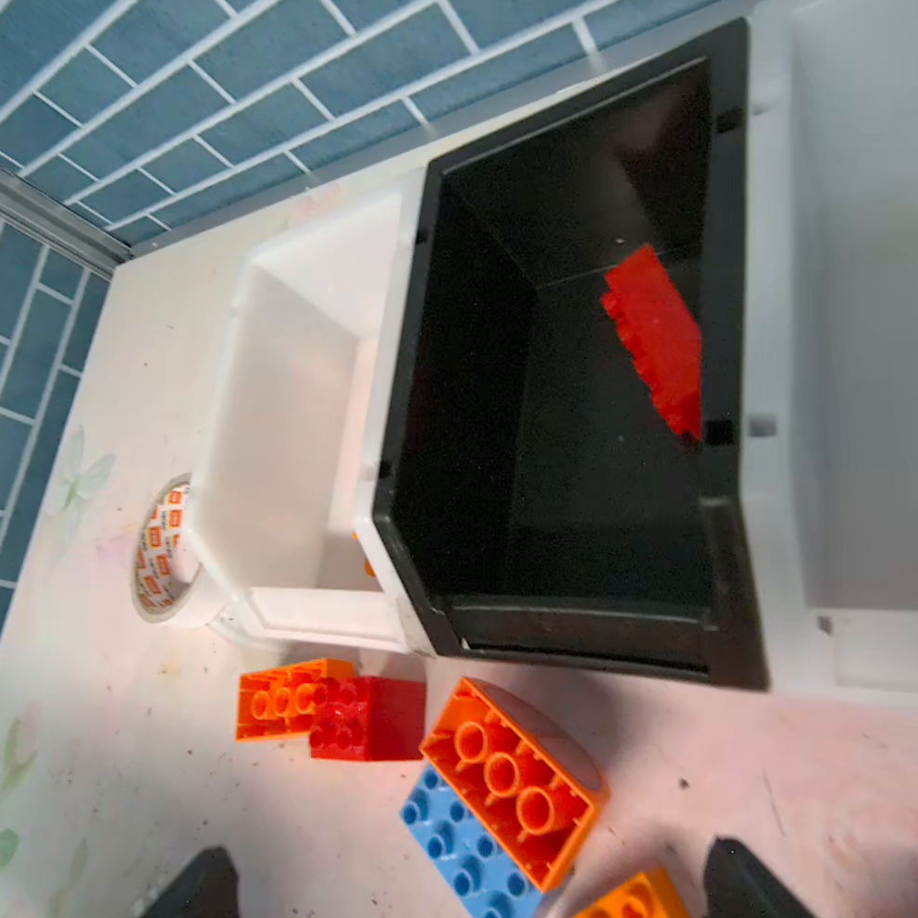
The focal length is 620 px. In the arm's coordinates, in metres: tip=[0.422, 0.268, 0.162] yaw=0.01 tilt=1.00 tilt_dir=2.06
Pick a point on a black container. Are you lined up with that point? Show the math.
Black container: pixel (726, 514)
Where the gripper would land if it went straight down: (715, 826)
Gap right in the picture ≈ 0.033 m
Gap up in the picture ≈ 0.070 m
Picture right, in the arm's axes = (cos(yaw), sin(yaw)) = (cos(0.01), sin(0.01)) = (1.000, 0.010)
Picture up, in the arm's axes = (-sin(yaw), cos(yaw)) = (-0.010, 1.000)
Move = gap right * picture right + gap up * picture up = 0.033 * (1.000, 0.010) + 0.070 * (-0.010, 1.000) = (0.032, 0.070) m
Goal = tip + move = (0.422, 0.268) + (0.032, 0.070) = (0.454, 0.338) m
Distance to move = sqrt(0.032^2 + 0.070^2) = 0.077 m
Lined up (within 0.02 m)? 0.077 >= 0.02, so no
